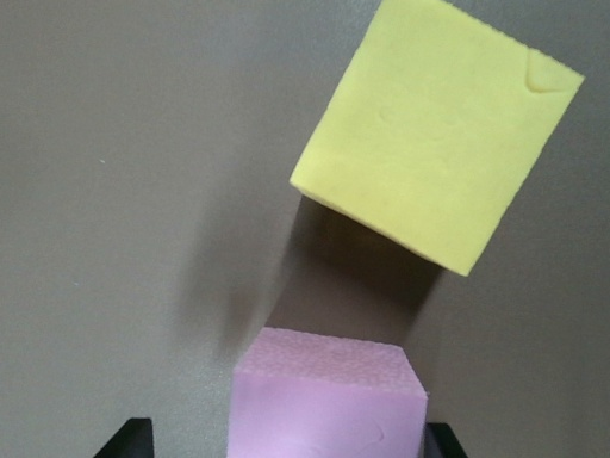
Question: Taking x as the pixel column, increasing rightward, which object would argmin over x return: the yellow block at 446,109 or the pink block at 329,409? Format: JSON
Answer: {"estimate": "the pink block"}

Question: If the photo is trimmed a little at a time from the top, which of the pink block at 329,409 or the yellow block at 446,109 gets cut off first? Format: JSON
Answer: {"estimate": "the yellow block"}

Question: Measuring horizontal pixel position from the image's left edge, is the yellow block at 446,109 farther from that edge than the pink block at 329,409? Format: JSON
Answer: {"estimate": "yes"}

